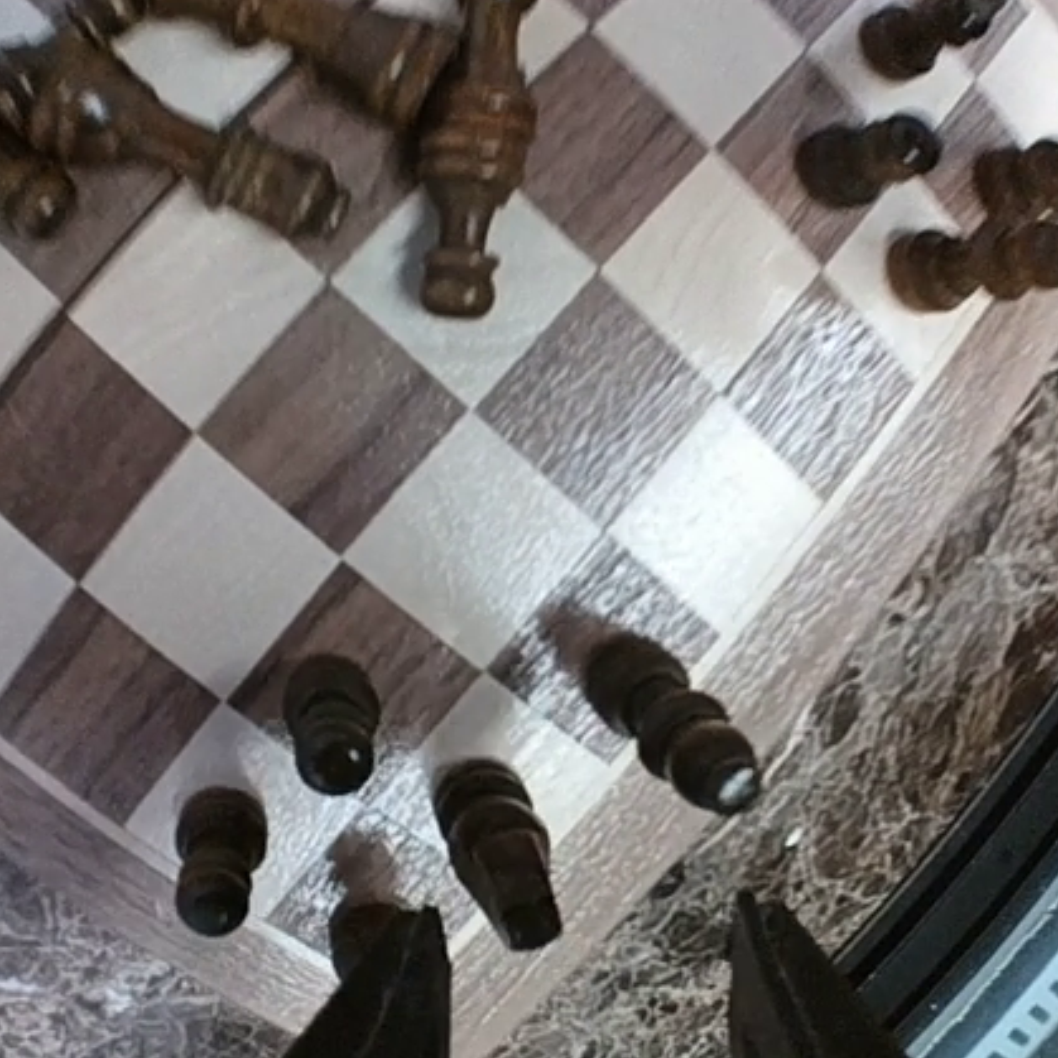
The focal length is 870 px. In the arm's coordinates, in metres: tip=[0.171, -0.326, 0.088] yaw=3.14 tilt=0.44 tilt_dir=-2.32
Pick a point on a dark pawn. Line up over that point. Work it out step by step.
Dark pawn: pixel (637, 685)
Spot straight below the gripper: (540, 859)
Error right in the picture: about 0.022 m
Error up in the picture: about 0.018 m
Picture right, in the arm's axes = (cos(yaw), sin(yaw)) = (cos(3.14), sin(3.14)) = (-1.000, 0.002)
Picture up, in the arm's axes = (-sin(yaw), cos(yaw)) = (-0.002, -1.000)
Move = error right * picture right + error up * picture up = 0.022 * (-1.000, 0.002) + 0.018 * (-0.002, -1.000) = (-0.022, -0.018) m
Goal = tip + move = (0.171, -0.326) + (-0.022, -0.018) = (0.149, -0.344) m
Length of the move = sqrt((-0.022)^2 + (-0.018)^2) = 0.028 m
Lined up to begin with (within 0.02 m)? 0.028 >= 0.02, so no
